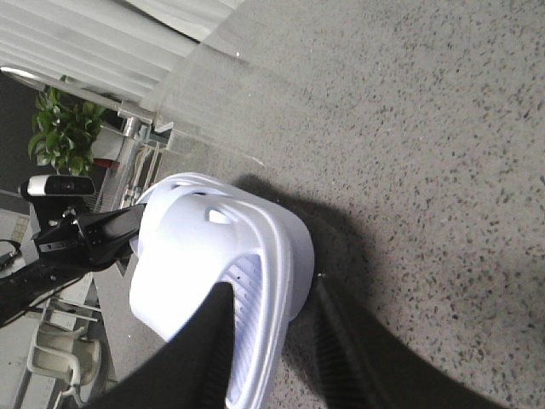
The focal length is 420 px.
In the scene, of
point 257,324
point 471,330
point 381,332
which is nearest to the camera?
point 381,332

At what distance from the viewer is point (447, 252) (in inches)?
7.61

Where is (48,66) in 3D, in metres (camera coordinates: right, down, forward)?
(-0.759, -0.431, 1.408)

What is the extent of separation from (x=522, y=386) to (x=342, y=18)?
0.990ft

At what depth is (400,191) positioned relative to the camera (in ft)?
0.760

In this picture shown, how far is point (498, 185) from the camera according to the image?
0.181 meters

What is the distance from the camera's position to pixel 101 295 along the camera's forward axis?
1016 mm

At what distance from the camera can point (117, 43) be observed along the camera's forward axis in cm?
102.0

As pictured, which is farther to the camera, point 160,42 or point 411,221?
point 160,42

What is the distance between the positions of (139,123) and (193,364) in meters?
1.128

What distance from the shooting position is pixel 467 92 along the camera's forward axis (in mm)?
212

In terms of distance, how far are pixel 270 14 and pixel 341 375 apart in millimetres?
525

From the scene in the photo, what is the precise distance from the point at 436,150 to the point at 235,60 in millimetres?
456

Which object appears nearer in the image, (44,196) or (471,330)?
(471,330)

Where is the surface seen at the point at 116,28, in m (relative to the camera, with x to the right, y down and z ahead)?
(-0.363, -0.380, 0.956)

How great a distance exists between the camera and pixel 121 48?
40.95 inches

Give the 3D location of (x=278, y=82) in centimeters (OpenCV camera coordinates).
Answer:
(0.3, -11.9, 43.7)

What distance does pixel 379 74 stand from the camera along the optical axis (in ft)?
0.931

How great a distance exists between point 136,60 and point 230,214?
104.7 cm

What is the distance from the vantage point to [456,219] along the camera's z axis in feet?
0.639

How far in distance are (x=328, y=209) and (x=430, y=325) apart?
0.115 m

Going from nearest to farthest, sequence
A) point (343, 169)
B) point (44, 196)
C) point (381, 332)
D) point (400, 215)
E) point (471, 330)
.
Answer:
point (381, 332)
point (471, 330)
point (400, 215)
point (343, 169)
point (44, 196)

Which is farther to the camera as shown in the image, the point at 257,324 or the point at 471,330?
the point at 257,324
